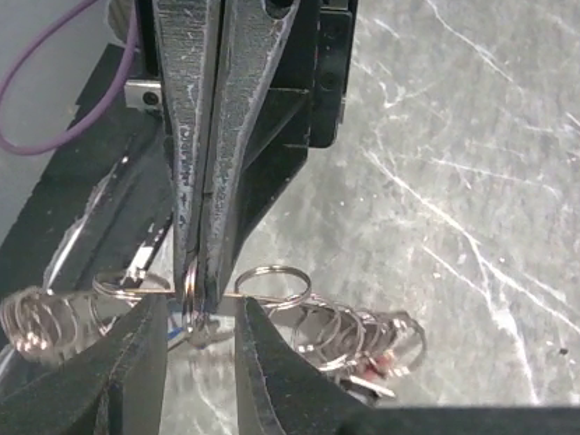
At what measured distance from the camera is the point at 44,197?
488 mm

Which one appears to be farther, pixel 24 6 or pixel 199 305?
pixel 24 6

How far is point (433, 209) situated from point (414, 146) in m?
0.06

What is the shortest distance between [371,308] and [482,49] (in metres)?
0.24

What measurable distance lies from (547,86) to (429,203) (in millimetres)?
141

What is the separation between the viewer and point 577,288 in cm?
47.0

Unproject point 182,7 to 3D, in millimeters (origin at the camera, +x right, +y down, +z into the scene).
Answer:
(-29, -56, 162)

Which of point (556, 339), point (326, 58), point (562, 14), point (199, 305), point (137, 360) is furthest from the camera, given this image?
point (562, 14)

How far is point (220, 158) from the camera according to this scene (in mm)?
158

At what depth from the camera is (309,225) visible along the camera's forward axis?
1.593 feet

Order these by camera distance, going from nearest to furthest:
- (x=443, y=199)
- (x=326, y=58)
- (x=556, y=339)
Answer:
(x=326, y=58) → (x=556, y=339) → (x=443, y=199)

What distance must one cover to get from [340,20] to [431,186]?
1.048 ft

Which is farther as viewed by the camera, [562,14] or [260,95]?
[562,14]

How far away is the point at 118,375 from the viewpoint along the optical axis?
90 mm

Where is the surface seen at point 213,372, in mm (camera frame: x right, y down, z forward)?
(-58, 117, 450)

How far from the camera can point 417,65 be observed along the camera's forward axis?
0.53 metres

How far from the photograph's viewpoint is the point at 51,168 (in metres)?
0.50

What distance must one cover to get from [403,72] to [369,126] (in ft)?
0.19

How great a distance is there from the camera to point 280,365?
0.317 ft

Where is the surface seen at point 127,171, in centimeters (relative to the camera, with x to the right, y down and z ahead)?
(-13.6, -3.9, 49.7)

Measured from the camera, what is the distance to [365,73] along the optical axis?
52.7cm

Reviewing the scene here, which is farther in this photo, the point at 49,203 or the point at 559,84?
the point at 559,84

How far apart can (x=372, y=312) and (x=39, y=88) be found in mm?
344
